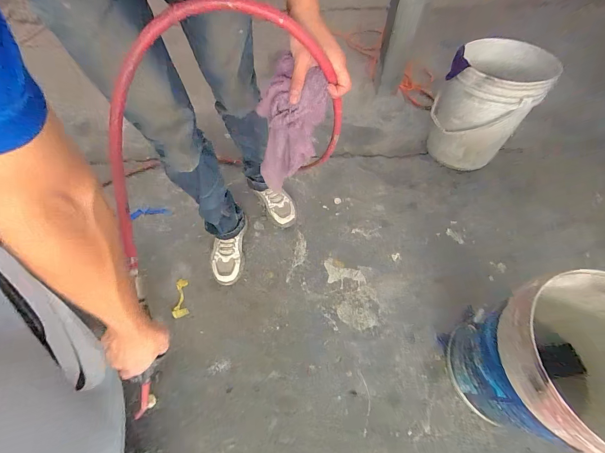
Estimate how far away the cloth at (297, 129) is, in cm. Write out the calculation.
Edges: (311, 68), (277, 190)
Real size ~ 23.0 cm
Size in pixels = sqrt((311 - 277)**2 + (190 - 68)**2) = 127 px
Focal length ~ 270 px
Distance from the camera = focal length * real size / size in pixels = 270 * 23.0 / 127 = 48.9 cm
